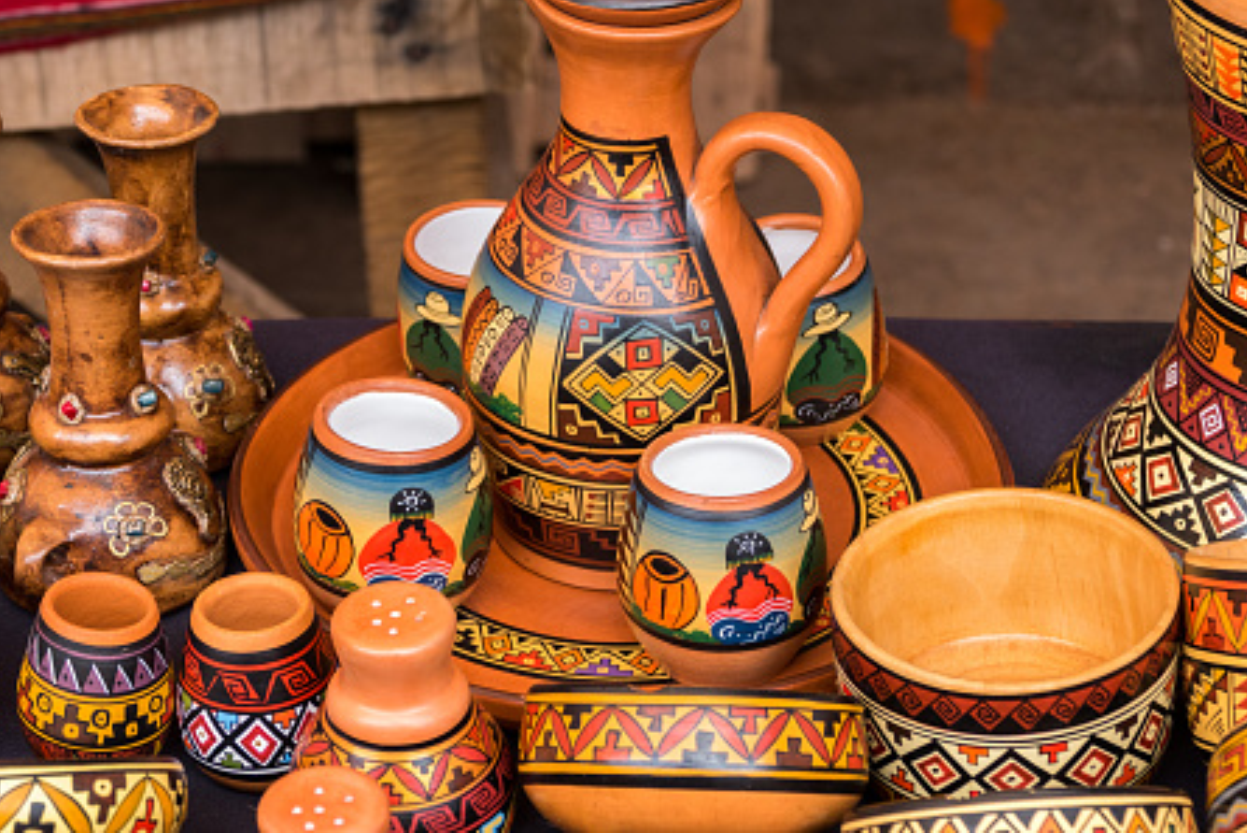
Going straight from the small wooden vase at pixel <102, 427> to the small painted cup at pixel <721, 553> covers 20.5 centimetres.
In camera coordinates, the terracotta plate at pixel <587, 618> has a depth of 98.3 centimetres.
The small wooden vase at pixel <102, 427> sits 95.1 centimetres from the camera.
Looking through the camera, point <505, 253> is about 96.9 centimetres away.
